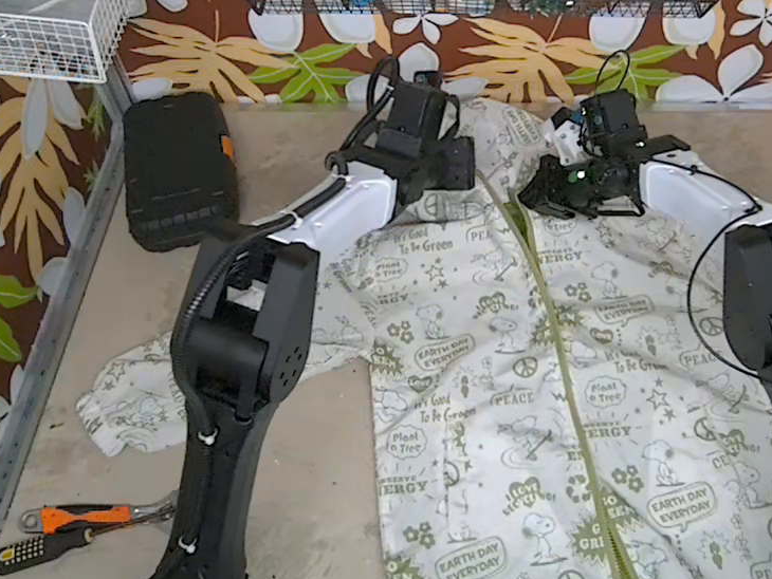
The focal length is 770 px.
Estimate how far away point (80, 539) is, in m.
0.81
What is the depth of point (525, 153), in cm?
111.0
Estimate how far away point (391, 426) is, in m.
0.89
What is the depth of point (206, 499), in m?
0.62
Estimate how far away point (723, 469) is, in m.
0.87
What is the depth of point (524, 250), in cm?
103.4
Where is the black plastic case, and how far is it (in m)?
(178, 149), 1.106 m
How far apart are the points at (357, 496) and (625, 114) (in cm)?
53.2
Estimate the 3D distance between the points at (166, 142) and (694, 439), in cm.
80.8
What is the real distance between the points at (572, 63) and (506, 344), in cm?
47.7
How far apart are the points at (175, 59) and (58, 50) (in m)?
0.41
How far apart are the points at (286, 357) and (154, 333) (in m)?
0.47
